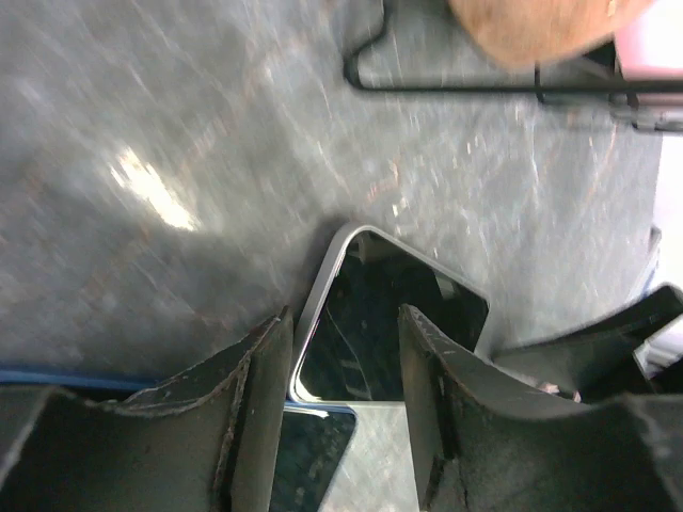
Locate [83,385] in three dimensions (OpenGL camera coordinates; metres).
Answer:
(-0.067, -0.033, -0.106)

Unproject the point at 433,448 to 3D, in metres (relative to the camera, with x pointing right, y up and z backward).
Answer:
(0.018, -0.039, -0.085)

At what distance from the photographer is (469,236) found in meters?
0.231

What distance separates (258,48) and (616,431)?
0.124 meters

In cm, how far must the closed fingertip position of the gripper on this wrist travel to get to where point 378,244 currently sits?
3.2

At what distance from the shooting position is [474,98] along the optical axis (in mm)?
202

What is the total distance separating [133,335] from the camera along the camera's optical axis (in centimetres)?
11.6

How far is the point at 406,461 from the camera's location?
0.246 m

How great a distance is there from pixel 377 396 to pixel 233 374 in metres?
0.119

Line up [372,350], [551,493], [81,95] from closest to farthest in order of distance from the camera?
[551,493]
[81,95]
[372,350]

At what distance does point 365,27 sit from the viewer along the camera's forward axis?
14.6 cm

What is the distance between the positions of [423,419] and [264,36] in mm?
113

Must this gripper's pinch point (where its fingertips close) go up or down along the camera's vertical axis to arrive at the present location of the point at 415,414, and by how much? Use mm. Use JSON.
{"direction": "down", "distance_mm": 21}

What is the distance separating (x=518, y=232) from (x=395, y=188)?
0.135 meters

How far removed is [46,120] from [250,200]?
0.181 feet

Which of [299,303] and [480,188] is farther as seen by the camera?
[480,188]

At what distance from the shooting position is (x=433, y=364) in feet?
0.295

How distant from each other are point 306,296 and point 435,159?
0.089 metres

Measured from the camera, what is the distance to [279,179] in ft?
0.448

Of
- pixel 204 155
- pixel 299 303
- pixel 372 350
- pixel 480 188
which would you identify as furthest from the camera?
pixel 480 188

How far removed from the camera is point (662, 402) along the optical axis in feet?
0.110

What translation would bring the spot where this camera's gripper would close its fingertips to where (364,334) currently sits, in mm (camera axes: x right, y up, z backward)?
(9, -13, -23)

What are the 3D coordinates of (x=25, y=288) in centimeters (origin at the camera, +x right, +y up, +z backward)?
(-7.5, -0.7, -9.6)

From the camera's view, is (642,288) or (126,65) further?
(642,288)

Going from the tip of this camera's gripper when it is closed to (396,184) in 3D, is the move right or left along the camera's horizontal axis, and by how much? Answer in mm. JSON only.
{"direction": "right", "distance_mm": 22}

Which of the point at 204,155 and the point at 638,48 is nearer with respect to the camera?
the point at 204,155

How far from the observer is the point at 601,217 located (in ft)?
1.328
